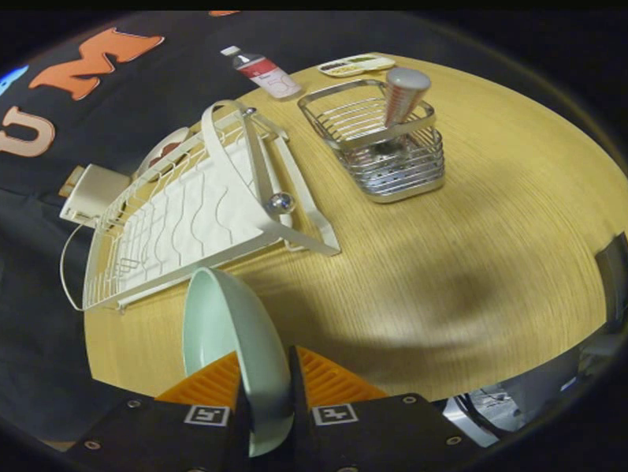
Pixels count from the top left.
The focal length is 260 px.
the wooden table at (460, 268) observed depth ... 17 cm
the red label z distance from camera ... 32 cm
